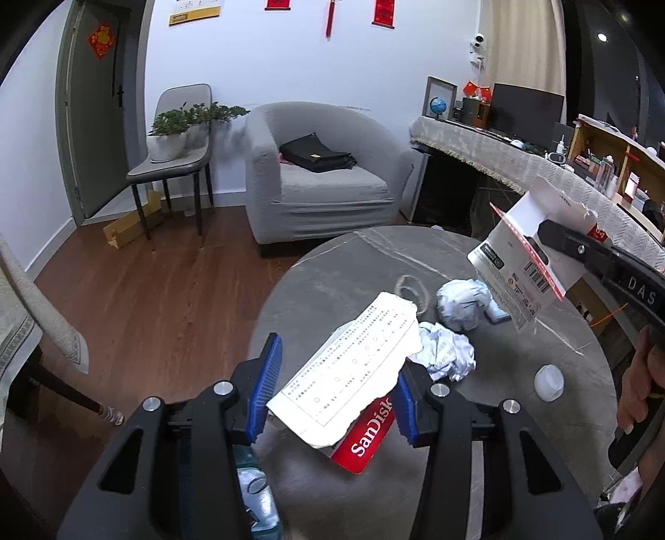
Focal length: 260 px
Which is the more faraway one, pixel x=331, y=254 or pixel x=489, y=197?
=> pixel x=489, y=197
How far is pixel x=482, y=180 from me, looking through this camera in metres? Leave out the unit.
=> 1.44
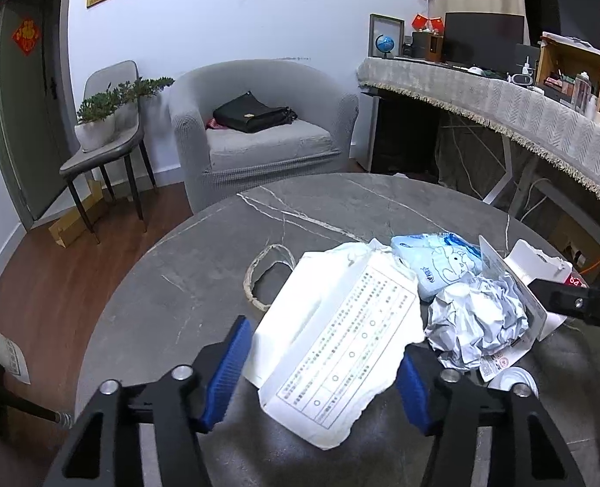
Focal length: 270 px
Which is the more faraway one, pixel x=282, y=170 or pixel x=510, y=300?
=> pixel x=282, y=170
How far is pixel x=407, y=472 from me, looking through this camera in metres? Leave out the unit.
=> 0.09
